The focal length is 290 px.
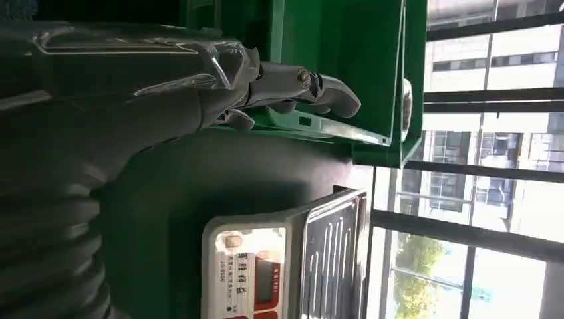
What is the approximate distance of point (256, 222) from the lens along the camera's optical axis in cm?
29.9

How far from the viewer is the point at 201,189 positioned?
305 mm

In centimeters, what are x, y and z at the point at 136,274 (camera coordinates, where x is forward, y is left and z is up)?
(25.2, 12.7, -10.0)

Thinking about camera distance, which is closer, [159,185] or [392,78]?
[159,185]

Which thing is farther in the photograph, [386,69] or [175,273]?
[386,69]

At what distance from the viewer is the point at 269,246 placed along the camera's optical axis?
30.6cm

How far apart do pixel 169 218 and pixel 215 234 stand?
0.152 ft

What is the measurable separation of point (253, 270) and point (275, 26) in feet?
0.766

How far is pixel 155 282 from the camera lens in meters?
0.268

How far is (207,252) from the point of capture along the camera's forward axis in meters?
0.283

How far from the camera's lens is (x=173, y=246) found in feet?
0.921

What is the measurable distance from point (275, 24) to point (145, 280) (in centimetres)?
24.3

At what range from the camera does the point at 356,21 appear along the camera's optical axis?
0.526 meters

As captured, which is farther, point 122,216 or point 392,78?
point 392,78

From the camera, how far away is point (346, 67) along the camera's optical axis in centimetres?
54.5

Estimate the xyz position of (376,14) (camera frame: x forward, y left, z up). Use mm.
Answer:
(506, -170, 259)

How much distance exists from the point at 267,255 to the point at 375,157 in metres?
0.392

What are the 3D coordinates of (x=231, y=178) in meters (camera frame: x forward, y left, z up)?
(0.341, 0.058, -0.021)

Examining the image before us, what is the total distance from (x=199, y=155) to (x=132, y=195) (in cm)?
7.8

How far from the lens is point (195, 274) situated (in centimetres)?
30.5

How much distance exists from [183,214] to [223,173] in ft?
0.212
